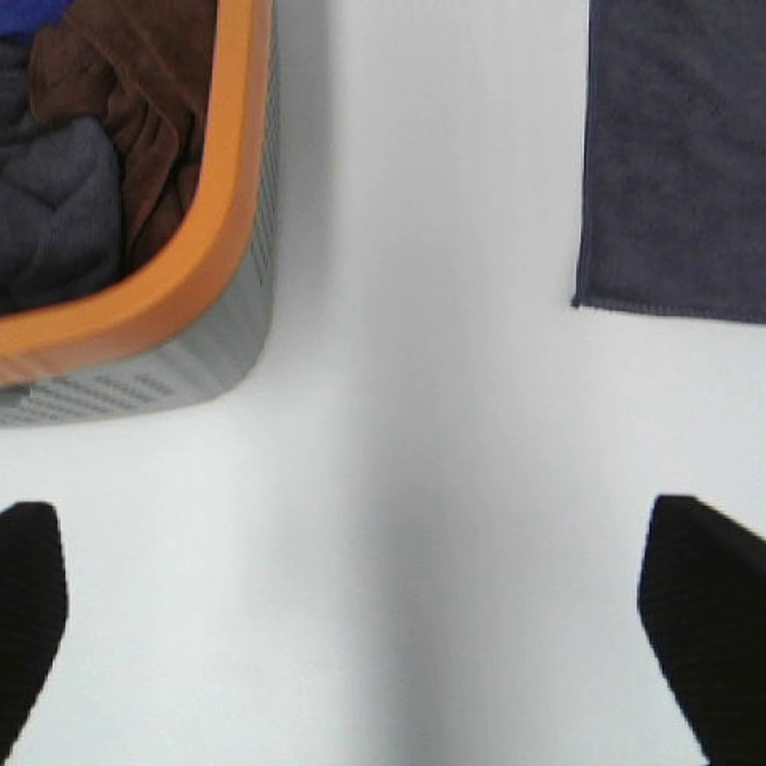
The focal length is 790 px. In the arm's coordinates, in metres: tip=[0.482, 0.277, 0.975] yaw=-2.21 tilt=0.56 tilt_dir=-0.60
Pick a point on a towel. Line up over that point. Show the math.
Towel: pixel (126, 63)
Going straight down, the gripper lands at: (354, 519)
Offset right in the picture: about -0.096 m
Offset up in the picture: about 0.186 m
Picture right, in the arm's axes = (cos(yaw), sin(yaw)) = (cos(-2.21), sin(-2.21)) = (-0.597, -0.803)
Picture up, in the arm's axes = (-sin(yaw), cos(yaw)) = (0.803, -0.597)
Move = offset right * picture right + offset up * picture up = -0.096 * (-0.597, -0.803) + 0.186 * (0.803, -0.597) = (0.207, -0.034) m
Target = tip + move = (0.482, 0.277) + (0.207, -0.034) = (0.689, 0.243) m
Distance to move = sqrt(0.207^2 + (-0.034)^2) = 0.210 m
Lined up already (within 0.02 m)? 0.210 >= 0.02, so no
